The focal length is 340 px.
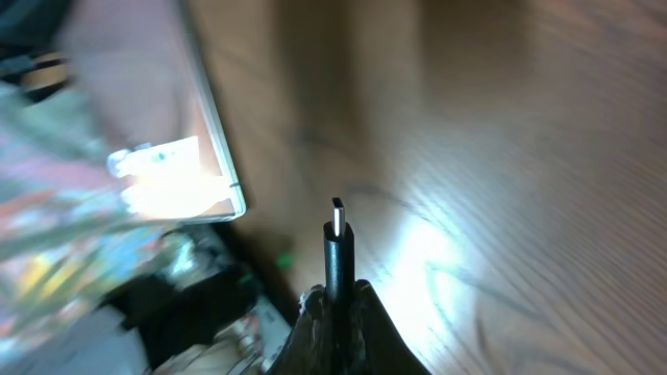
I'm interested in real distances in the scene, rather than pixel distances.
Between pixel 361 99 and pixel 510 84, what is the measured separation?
0.13 meters

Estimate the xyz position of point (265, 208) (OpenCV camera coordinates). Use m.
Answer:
(-0.081, 0.029, 0.424)

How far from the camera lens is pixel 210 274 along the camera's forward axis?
16.88 inches

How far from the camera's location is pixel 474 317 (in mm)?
297

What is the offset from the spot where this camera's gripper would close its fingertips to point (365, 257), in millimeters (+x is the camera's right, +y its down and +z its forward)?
(36, 40, 257)

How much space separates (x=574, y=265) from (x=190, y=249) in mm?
421

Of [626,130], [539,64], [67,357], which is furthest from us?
[67,357]

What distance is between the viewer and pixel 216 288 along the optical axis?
39.4 centimetres

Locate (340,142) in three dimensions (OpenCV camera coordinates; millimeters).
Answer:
(10, -45, 350)

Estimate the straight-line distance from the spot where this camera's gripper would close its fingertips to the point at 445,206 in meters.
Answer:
0.23

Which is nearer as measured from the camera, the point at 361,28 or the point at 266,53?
the point at 361,28

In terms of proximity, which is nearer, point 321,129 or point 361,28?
point 361,28

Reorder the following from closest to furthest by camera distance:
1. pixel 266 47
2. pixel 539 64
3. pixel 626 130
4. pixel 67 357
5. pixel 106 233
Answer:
pixel 626 130 → pixel 539 64 → pixel 67 357 → pixel 266 47 → pixel 106 233

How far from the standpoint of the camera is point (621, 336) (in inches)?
9.48

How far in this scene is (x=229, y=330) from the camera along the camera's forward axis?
37.8cm

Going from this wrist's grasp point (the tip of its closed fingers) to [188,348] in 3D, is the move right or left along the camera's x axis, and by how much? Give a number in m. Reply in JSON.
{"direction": "left", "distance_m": 0.138}

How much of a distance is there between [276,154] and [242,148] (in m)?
0.06

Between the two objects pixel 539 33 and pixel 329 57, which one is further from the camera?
pixel 329 57

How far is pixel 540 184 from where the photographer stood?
10.08 inches

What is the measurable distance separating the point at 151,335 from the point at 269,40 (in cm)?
32.5

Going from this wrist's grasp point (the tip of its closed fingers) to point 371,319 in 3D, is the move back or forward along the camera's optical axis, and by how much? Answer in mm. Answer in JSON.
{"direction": "back", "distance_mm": 19}

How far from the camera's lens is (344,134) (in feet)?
1.14

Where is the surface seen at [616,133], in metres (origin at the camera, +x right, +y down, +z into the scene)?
(0.194, -0.035, 0.228)

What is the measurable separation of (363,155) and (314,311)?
26.6 centimetres

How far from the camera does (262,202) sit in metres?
0.43

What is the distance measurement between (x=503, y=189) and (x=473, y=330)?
13.0cm

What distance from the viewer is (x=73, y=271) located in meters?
1.01
